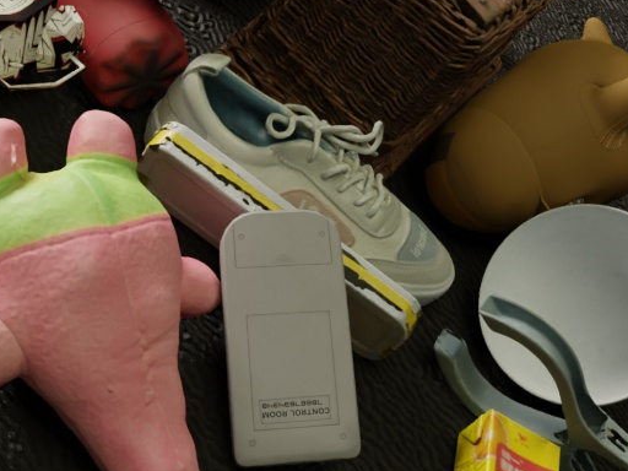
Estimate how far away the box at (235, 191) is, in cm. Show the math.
Edge pixels: (147, 143), (407, 339)
Real span: about 21.1 cm
Apparent span = sqrt((407 - 147)^2 + (339 - 143)^2) = 326 px
Focal length: about 1130 px
Depth = focal length * real span / apparent span = 1130 * 21.1 / 326 = 73.1 cm
